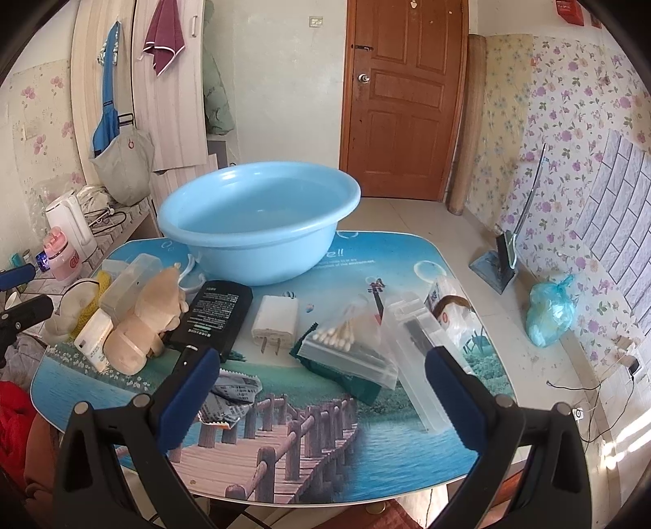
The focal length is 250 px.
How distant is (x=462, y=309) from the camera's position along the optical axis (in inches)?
7.42

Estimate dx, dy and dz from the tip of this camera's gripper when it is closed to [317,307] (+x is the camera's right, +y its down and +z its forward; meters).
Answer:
(-0.006, -0.002, 0.136)

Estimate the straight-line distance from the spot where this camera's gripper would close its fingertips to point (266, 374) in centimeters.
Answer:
10.0

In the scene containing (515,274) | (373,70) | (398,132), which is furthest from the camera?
(398,132)

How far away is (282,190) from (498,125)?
5.319 feet

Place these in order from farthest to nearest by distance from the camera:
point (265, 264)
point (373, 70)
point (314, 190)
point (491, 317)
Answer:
point (373, 70) > point (491, 317) > point (314, 190) > point (265, 264)

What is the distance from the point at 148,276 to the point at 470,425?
28.7 cm

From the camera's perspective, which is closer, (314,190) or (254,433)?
(254,433)

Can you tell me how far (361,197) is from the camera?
178.2 centimetres

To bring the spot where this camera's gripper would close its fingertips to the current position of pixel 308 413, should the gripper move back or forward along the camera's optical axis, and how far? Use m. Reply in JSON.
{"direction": "forward", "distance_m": 0.045}

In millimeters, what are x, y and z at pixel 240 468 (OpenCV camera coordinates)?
(-60, 141, 134)

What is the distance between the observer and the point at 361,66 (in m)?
1.14

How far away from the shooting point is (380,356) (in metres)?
0.18

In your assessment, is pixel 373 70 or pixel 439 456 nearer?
pixel 439 456

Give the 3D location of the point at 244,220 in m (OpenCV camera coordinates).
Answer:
(-0.123, -0.085, 0.373)

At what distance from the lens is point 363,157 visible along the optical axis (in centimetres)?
157.1

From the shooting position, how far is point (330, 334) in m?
0.19

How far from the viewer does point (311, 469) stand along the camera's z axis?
138mm

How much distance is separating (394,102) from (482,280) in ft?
4.06

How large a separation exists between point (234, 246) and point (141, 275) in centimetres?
11.2

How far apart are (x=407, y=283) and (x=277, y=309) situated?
166 mm

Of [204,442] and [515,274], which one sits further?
[515,274]

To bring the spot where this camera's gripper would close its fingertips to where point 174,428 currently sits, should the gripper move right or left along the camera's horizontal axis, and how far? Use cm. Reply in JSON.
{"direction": "left", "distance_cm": 4.8}

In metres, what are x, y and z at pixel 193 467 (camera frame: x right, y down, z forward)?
(-0.097, 0.145, 0.126)

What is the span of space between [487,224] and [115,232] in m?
2.02

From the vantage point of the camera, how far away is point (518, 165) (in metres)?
1.02

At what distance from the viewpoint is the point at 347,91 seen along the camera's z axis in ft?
4.12
